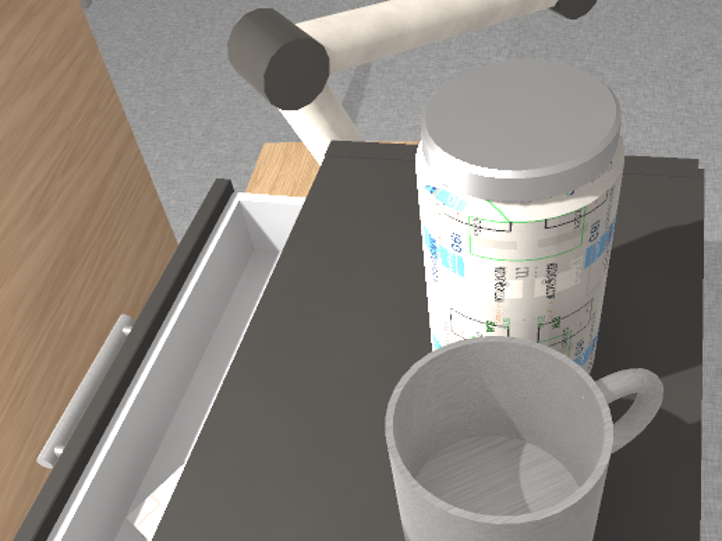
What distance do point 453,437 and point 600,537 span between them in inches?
3.04

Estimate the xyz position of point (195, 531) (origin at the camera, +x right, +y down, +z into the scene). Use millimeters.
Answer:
(-79, 126, 374)

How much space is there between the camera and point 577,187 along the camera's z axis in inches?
11.86

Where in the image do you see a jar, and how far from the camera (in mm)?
[520,204], 303 mm

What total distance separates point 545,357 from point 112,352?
311 mm

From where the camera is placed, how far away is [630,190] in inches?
19.70

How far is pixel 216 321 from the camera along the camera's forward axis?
0.574 m

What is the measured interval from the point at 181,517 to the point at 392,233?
21.6 cm

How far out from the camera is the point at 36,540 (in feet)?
1.330

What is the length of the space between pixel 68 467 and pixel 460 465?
21.7 cm

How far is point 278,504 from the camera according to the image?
0.379 m

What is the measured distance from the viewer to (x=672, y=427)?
1.263ft

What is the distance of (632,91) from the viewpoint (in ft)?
8.286

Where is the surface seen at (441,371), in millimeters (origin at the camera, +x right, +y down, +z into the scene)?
(34, 43, 343)

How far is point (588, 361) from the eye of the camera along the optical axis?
0.392 meters

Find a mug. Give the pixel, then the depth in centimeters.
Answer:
(506, 460), 37.8 centimeters
